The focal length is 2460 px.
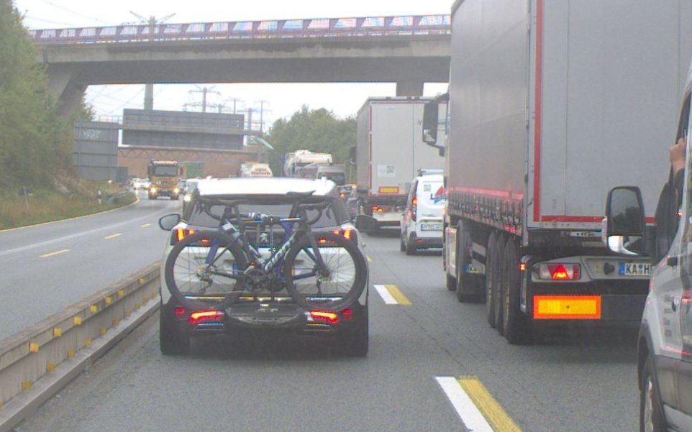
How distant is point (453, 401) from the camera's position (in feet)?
57.2

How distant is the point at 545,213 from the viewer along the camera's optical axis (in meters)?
20.7

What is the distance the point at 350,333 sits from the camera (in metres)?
20.0

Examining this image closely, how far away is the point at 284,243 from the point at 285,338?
80 cm

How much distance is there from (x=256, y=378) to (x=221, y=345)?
0.71 metres

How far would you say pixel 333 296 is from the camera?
2064 centimetres

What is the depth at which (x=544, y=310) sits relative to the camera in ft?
67.9

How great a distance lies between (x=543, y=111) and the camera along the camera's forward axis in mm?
20740

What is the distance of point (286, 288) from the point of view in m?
19.9

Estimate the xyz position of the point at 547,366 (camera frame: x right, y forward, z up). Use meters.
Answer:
(1.68, 20.56, -1.25)

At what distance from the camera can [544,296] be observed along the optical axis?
20.3 meters

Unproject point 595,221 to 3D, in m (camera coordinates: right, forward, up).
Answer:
(2.09, 20.59, -0.05)

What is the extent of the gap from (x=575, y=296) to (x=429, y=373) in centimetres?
159

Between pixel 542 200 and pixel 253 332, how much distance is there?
2751 millimetres

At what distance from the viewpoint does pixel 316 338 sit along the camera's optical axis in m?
21.0

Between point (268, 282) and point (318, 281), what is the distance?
54cm

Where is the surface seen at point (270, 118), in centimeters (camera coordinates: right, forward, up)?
(-62, 2009, 79)
